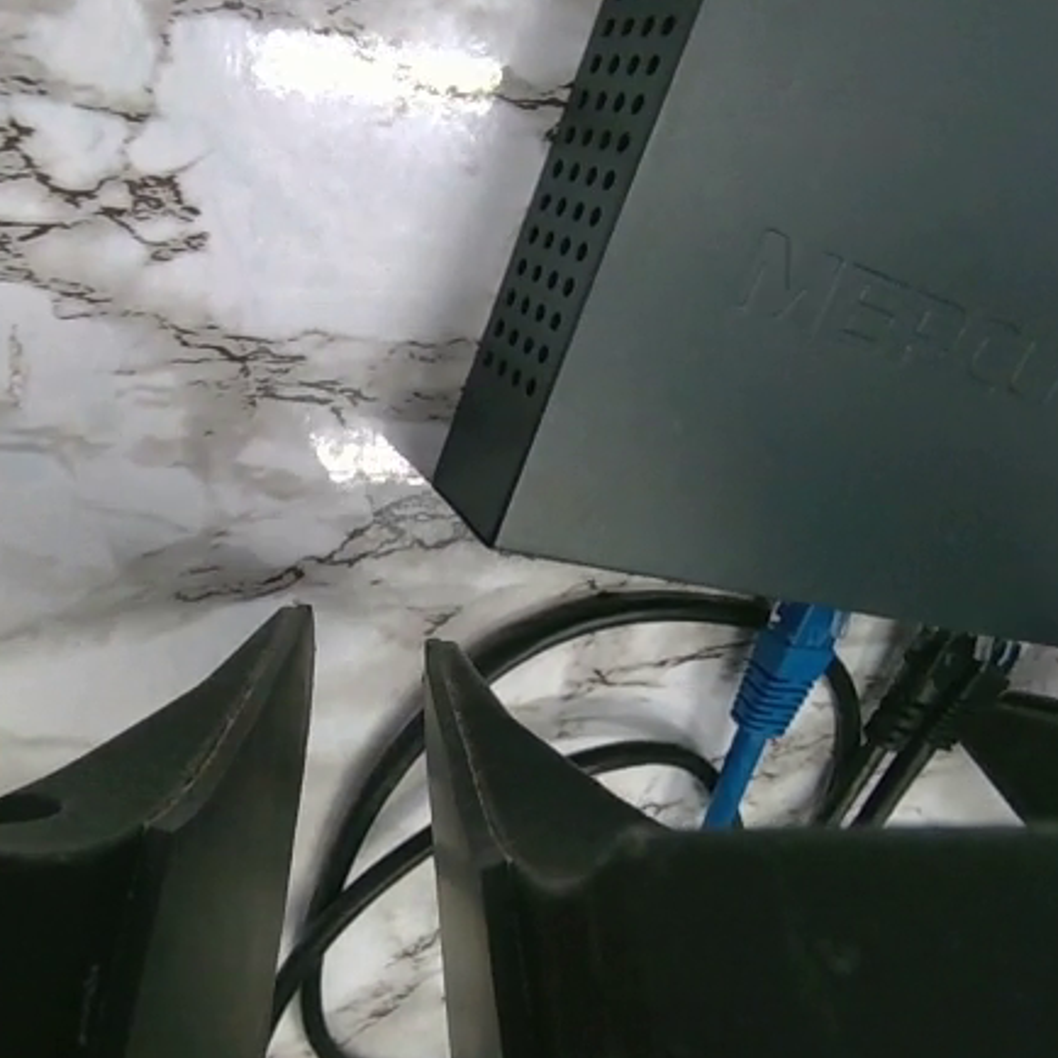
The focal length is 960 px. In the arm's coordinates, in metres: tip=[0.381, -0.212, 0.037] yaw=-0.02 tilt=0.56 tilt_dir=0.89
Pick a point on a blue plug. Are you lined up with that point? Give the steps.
Blue plug: pixel (793, 649)
Spot straight below the gripper: (323, 601)
Gap right in the picture ~ 0.090 m
Gap up in the picture ~ -0.020 m
Picture right, in the arm's axes = (cos(yaw), sin(yaw)) = (cos(-0.02), sin(-0.02)) = (1.000, -0.020)
Picture up, in the arm's axes = (-sin(yaw), cos(yaw)) = (0.020, 1.000)
Move = gap right * picture right + gap up * picture up = 0.090 * (1.000, -0.020) + (-0.020) * (0.020, 1.000) = (0.090, -0.022) m
New position = tip + move = (0.381, -0.212) + (0.090, -0.022) = (0.471, -0.234) m
Distance to move = sqrt(0.090**2 + (-0.022)**2) = 0.093 m
Lined up (within 0.02 m)? 0.093 >= 0.02, so no
